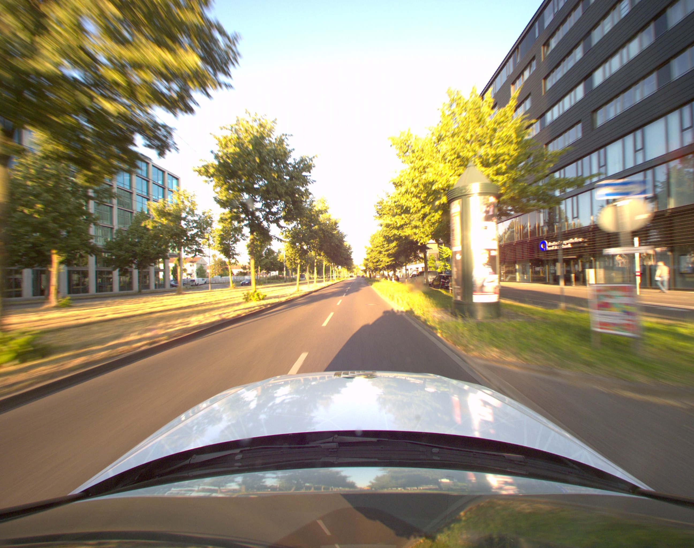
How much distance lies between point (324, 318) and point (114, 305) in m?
13.8

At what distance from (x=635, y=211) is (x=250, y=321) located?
25.9 m

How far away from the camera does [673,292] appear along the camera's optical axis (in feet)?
48.0

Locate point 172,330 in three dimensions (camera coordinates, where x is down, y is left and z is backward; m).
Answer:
(1.44, 4.52, -6.54)

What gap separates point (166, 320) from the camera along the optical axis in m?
8.45

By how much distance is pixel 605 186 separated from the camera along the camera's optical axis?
15.3 feet

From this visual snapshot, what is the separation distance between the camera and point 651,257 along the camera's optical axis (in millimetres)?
17426

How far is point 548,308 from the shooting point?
10177 mm

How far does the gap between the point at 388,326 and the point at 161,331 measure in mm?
5949

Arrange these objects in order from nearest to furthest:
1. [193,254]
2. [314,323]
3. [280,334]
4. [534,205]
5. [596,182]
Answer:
[596,182]
[280,334]
[314,323]
[534,205]
[193,254]

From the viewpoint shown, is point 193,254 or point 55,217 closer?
point 55,217

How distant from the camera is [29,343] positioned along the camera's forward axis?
13.8 feet

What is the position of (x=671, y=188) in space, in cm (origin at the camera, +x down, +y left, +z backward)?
(-513, -1982, -1611)

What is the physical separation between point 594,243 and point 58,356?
30202 millimetres

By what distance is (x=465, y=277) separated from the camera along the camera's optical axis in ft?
27.2

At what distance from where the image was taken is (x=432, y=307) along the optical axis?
11133 millimetres

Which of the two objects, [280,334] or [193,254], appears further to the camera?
[193,254]

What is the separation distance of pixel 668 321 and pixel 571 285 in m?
19.2

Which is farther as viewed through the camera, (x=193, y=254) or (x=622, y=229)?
(x=193, y=254)

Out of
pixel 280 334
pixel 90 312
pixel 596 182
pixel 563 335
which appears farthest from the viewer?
pixel 90 312

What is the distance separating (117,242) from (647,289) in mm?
51144

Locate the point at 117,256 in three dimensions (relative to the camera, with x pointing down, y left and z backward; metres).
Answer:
(-1.91, 28.72, -31.84)

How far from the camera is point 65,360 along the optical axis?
416cm
